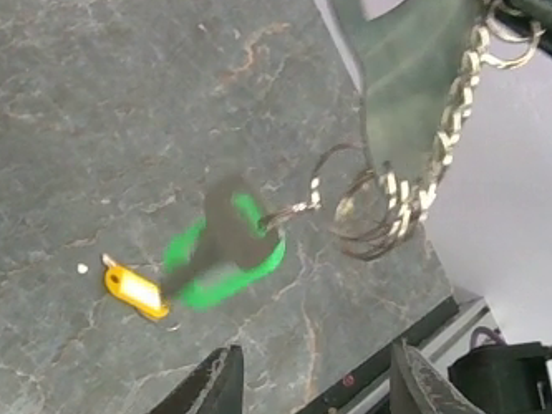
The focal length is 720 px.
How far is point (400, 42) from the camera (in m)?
0.165
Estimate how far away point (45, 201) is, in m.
0.427
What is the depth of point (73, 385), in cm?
39.7
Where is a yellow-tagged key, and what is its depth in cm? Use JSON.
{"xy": [135, 290], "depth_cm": 44.8}
